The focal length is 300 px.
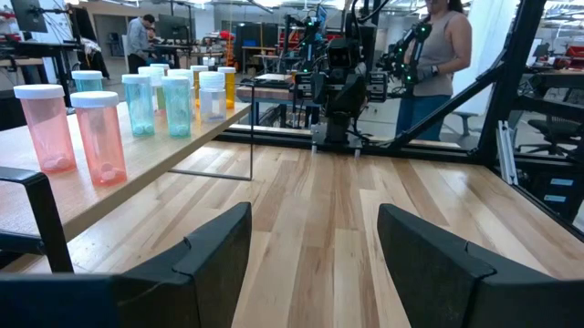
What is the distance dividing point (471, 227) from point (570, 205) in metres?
0.457

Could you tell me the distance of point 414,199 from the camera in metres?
0.531

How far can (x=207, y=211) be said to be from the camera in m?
0.455

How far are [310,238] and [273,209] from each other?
9.2cm

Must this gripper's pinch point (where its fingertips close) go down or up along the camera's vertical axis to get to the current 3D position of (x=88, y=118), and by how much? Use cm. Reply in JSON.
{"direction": "up", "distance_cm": 5.1}

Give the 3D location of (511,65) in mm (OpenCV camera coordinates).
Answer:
(462, -216, 621)

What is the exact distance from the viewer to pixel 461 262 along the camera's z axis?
64 mm

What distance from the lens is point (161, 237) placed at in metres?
0.387

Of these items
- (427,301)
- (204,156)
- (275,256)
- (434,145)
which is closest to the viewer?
(427,301)

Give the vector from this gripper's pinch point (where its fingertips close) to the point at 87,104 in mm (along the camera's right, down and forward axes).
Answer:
(-146, -60, 82)

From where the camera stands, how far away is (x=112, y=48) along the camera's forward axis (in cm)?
428.0

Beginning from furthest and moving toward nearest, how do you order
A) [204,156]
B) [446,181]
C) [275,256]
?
[204,156] → [446,181] → [275,256]

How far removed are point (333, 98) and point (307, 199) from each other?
0.290 metres

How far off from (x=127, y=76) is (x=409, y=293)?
0.316 metres

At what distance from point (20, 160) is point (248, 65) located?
14.504 feet

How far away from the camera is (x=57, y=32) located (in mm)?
3525

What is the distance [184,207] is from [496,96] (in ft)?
2.250

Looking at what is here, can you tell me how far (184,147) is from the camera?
291mm

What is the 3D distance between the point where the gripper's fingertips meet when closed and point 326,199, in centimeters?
40.8

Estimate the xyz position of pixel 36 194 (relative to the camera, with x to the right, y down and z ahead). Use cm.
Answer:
(-12.6, 1.4, 14.3)

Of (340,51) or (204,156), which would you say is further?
(204,156)

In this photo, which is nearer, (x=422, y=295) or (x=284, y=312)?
(x=422, y=295)

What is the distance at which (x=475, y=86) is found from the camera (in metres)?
0.651

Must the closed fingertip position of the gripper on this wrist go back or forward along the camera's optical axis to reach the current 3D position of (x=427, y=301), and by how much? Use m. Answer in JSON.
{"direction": "back", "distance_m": 0.033}

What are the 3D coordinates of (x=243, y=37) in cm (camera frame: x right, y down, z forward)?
(-72.7, -184.7, 422.1)

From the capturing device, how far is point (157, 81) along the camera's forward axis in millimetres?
381
